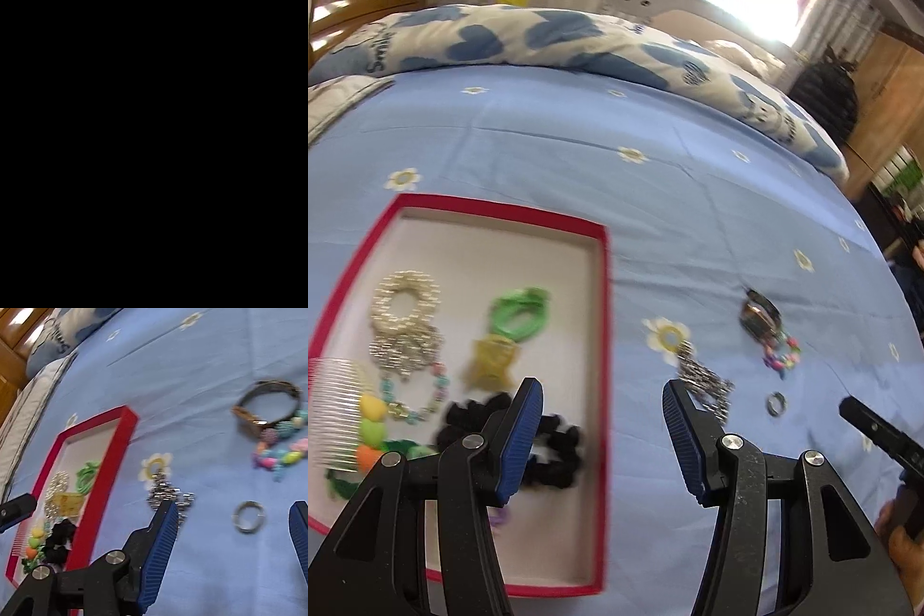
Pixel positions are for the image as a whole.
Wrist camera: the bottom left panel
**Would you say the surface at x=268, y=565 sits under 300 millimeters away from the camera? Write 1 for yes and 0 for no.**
1

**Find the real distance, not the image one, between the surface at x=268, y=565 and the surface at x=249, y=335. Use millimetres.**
In the real scene, the surface at x=268, y=565 and the surface at x=249, y=335 are separated by 272 millimeters, point to point.

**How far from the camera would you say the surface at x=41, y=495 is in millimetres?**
The z-distance from the camera to the surface at x=41, y=495 is 456 millimeters.

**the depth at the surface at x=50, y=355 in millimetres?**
The distance from the camera to the surface at x=50, y=355 is 980 millimeters.

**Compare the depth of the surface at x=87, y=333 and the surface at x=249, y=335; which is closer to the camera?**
Comparing how far the surface at x=87, y=333 and the surface at x=249, y=335 are from the camera, the nearer is the surface at x=249, y=335.

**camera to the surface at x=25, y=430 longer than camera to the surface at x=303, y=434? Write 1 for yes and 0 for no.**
1

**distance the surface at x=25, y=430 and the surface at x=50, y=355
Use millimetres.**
The actual distance between the surface at x=25, y=430 and the surface at x=50, y=355 is close to 394 millimeters.

